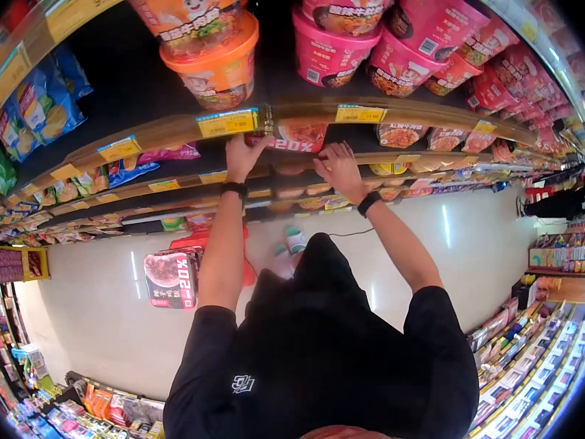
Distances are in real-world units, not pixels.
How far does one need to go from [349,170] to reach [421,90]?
0.241 metres

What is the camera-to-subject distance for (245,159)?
1.570 ft

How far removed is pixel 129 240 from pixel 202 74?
1533mm

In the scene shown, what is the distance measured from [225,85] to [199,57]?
0.188ft

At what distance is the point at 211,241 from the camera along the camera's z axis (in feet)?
1.279

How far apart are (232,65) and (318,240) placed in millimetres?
803

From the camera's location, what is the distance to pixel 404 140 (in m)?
0.534

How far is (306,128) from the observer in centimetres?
45.3

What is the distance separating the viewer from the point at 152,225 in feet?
3.977

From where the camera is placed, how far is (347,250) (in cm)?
426.6

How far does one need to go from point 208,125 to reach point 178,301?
52.6 centimetres

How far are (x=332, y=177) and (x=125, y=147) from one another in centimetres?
43.2

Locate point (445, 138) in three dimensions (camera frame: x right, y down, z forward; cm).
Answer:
(45.4, -23.4, 51.7)

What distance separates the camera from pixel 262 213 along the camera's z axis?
1350mm

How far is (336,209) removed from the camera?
145.2 cm

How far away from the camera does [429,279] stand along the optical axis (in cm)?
33.5

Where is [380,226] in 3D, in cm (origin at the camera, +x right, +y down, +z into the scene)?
(17.9, 1.6, 43.3)

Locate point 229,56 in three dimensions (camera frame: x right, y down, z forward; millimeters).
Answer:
(-62, -166, 178)
